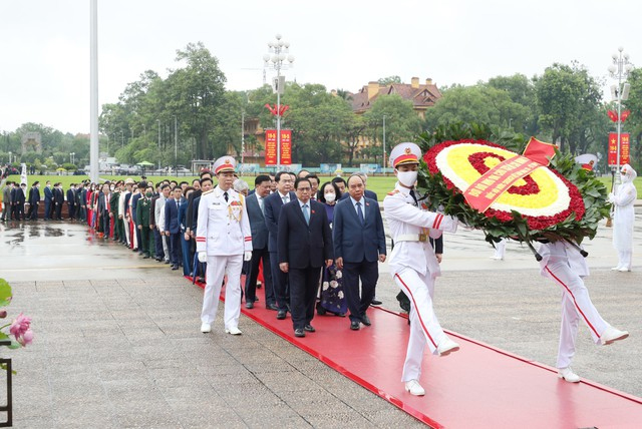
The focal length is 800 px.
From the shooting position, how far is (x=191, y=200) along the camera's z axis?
13625 mm

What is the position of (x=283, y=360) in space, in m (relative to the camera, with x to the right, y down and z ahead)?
(-0.37, 1.45, 7.96)

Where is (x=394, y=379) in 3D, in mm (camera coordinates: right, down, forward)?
(659, 1475, 7172)

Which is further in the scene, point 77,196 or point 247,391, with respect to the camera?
point 77,196

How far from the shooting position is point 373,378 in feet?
23.5

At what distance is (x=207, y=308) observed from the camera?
956 cm

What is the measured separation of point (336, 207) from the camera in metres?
10.0

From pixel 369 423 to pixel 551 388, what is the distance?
1911mm

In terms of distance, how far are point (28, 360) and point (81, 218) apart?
28.6 m

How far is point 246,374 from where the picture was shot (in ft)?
24.2

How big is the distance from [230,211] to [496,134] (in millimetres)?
3602

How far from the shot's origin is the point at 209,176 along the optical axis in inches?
513

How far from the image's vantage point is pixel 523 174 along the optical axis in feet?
21.4

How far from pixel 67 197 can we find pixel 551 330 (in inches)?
1179

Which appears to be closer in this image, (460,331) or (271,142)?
(460,331)

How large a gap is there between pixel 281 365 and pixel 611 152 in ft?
161

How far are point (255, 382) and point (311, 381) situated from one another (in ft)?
1.63

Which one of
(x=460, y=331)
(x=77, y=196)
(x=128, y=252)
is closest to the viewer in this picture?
(x=460, y=331)

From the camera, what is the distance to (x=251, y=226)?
11539 millimetres

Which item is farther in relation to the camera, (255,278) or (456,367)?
(255,278)

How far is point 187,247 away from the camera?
48.1ft

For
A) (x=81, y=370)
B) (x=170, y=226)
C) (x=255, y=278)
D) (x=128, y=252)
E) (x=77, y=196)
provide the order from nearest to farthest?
(x=81, y=370) → (x=255, y=278) → (x=170, y=226) → (x=128, y=252) → (x=77, y=196)

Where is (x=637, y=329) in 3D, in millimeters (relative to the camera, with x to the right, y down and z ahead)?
(3816, 1385, 9672)
